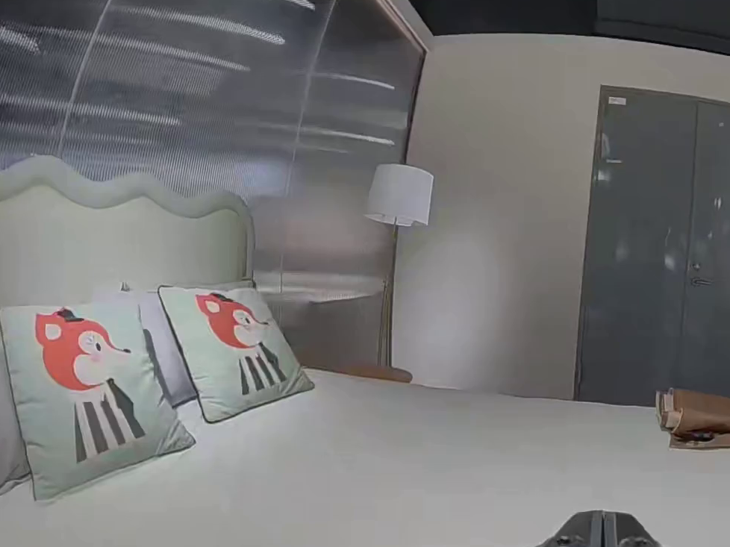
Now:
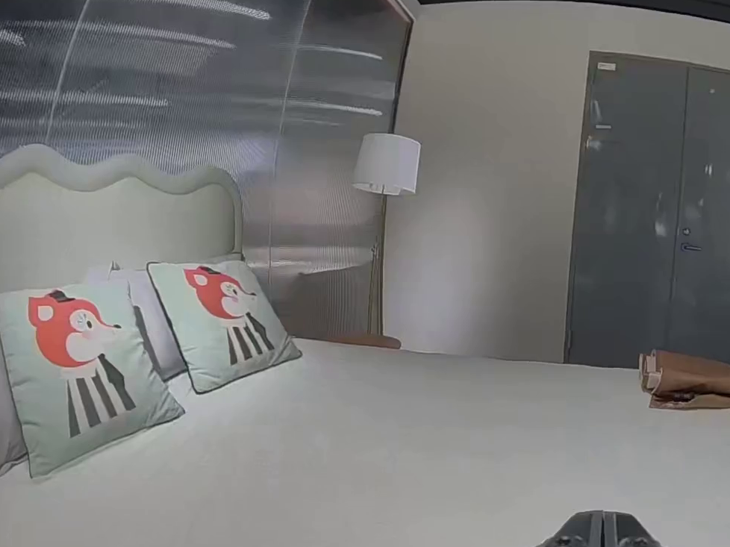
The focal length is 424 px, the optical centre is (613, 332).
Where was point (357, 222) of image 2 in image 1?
[368, 252]
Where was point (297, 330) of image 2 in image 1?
[309, 361]
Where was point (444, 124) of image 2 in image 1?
[456, 156]
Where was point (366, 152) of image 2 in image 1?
[378, 182]
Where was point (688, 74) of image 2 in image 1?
[697, 108]
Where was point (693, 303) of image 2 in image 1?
[703, 337]
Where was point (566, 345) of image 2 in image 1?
[577, 379]
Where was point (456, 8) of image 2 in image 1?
[469, 40]
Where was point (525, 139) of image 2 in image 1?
[537, 172]
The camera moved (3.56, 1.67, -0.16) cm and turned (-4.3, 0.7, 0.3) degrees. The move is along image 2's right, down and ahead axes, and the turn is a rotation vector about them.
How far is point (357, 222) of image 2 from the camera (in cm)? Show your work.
Same point in image 1: (368, 252)
Lens distortion: too large to triangulate
Depth by eye ≈ 235.3 cm
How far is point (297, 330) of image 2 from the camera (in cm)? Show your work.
Same point in image 1: (309, 361)
Lens distortion: too large to triangulate
Depth by eye ≈ 183.6 cm
